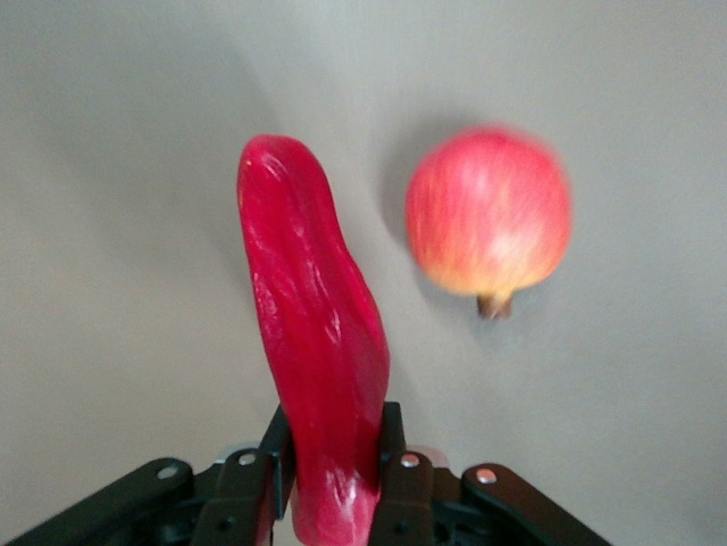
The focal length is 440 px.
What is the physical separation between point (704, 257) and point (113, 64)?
0.34m

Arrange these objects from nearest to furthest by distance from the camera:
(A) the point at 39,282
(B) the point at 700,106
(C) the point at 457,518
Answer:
(C) the point at 457,518 → (B) the point at 700,106 → (A) the point at 39,282

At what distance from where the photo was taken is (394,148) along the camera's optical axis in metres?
0.23

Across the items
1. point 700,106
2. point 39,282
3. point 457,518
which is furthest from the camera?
point 39,282

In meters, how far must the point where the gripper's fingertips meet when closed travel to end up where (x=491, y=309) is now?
0.10

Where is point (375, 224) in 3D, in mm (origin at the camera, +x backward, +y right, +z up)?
(-243, 5, 29)

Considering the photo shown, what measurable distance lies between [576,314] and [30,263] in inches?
12.49

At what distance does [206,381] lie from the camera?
0.27m

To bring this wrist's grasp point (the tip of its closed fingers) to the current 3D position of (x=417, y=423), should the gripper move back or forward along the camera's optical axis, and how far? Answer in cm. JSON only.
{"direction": "forward", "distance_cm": 10.1}

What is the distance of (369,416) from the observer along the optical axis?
13.1 centimetres

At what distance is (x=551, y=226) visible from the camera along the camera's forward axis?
0.601ft

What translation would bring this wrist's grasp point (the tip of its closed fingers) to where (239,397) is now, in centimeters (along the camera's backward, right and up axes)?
(-10.3, -6.7, -1.0)

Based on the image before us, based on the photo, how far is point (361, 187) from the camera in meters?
0.24

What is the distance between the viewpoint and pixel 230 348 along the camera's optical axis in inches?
10.28

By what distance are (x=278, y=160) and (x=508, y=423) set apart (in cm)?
21.7

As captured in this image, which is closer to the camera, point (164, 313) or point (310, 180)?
point (310, 180)

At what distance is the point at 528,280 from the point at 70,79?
257mm

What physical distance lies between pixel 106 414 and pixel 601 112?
0.34 metres

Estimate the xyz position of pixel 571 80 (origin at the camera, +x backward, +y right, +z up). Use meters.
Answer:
(-0.225, 0.106, 0.102)

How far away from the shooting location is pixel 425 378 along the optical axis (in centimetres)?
26.0

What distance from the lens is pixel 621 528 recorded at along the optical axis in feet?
0.91

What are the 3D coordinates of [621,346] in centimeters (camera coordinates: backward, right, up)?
(-25.2, 14.7, -3.9)

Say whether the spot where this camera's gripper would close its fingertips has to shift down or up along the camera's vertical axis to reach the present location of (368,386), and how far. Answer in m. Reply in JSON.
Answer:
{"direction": "up", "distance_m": 0.030}

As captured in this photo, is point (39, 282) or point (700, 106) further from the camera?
point (39, 282)

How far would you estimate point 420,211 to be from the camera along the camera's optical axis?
0.646ft

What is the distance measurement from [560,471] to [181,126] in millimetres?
300
